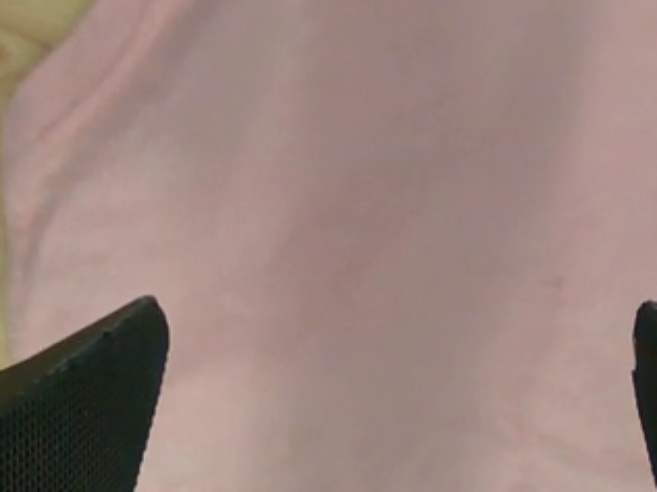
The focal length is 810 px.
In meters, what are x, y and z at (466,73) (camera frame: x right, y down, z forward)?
(0.056, -0.070, 0.325)

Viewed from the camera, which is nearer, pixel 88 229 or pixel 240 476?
pixel 88 229

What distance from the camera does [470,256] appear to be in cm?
33.7

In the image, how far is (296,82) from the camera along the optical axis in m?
0.318

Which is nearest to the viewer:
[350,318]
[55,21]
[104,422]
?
[104,422]

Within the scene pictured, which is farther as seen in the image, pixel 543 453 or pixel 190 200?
pixel 543 453

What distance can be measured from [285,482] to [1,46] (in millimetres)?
204

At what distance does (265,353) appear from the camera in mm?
334

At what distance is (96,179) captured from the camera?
0.316 meters

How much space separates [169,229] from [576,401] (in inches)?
7.46

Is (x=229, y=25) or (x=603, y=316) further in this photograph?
(x=603, y=316)

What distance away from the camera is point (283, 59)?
31.6 centimetres

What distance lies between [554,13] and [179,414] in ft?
0.732

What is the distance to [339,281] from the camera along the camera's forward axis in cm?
33.2

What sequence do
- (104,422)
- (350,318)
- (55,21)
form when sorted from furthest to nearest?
1. (350,318)
2. (55,21)
3. (104,422)

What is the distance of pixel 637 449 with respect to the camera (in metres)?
0.359

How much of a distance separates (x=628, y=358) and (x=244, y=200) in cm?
18.2

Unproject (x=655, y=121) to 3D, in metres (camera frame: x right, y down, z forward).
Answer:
(0.141, -0.054, 0.336)

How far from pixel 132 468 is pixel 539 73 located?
24.9 cm

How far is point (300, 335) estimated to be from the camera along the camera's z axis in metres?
0.334

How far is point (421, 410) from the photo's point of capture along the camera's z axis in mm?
345

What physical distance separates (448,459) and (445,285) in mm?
77

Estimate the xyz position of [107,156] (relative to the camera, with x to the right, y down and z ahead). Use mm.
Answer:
(-83, -34, 315)
